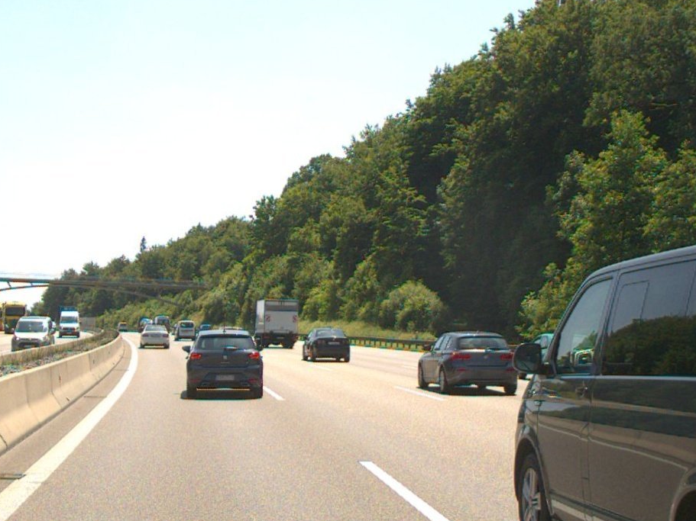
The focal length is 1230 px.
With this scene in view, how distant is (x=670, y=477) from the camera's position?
6404 millimetres

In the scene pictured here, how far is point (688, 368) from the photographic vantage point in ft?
20.9

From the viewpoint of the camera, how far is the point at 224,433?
17.9m

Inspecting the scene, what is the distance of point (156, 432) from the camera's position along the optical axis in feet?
59.0

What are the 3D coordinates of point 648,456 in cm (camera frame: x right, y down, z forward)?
(156, 98, 661)

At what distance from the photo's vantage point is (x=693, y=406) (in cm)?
625

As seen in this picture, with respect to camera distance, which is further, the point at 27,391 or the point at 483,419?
the point at 483,419

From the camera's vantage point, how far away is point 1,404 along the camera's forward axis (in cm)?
1551

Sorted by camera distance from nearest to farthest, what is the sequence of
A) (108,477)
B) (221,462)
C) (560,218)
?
(108,477)
(221,462)
(560,218)

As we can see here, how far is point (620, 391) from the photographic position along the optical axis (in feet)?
23.6

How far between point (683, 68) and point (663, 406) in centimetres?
7659

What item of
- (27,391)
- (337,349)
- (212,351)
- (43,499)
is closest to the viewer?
(43,499)

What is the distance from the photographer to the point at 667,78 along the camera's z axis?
252 feet

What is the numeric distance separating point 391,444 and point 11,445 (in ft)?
16.4

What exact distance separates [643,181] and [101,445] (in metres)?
56.4

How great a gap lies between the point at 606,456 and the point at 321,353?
45756 mm

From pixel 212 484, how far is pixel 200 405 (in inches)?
476

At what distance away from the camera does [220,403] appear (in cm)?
2482

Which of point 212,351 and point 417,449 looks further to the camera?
point 212,351

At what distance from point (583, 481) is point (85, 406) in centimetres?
1703

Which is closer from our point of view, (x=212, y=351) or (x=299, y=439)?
(x=299, y=439)

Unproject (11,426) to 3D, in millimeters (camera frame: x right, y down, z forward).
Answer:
(-4409, 2081, 15771)

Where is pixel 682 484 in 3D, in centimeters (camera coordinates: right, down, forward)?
(163, 105, 620)
